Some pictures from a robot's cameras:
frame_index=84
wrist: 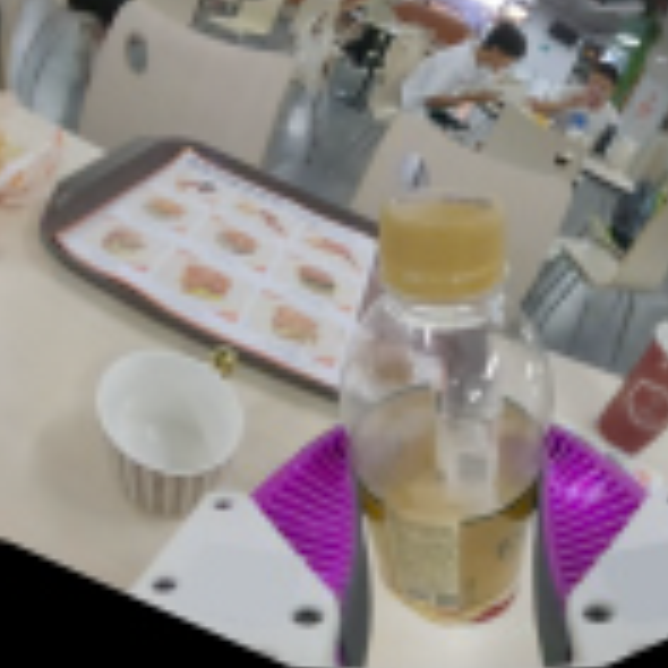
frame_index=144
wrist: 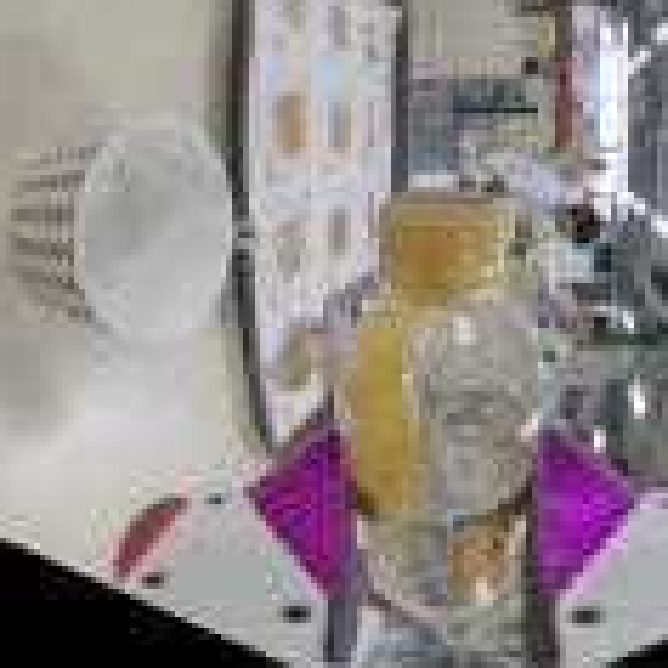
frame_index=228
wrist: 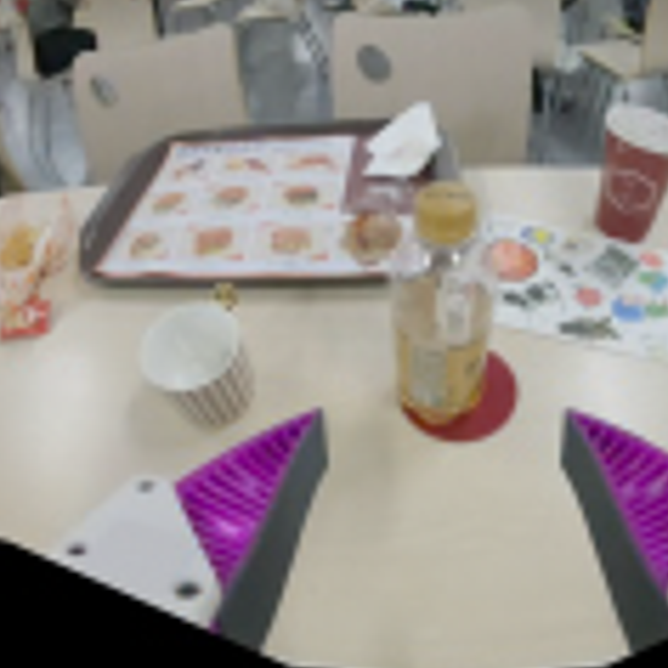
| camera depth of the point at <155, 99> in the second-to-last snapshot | 0.21 meters. |
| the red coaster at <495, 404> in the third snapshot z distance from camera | 0.35 meters. |
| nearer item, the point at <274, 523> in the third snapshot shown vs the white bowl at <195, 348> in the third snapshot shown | The point at <274, 523> in the third snapshot shown. |
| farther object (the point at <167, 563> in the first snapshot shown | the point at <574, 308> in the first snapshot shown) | The point at <574, 308> in the first snapshot shown. |
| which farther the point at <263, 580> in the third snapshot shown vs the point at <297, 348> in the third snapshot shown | The point at <297, 348> in the third snapshot shown. |
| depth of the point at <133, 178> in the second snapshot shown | 0.20 meters. |
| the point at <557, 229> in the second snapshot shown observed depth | 2.18 meters. |
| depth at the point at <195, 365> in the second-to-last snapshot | 0.27 meters. |
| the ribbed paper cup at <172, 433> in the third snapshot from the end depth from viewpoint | 0.30 meters. |
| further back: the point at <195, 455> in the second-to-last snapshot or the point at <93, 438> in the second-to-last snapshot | The point at <195, 455> in the second-to-last snapshot. |
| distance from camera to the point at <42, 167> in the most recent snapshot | 2.32 meters. |
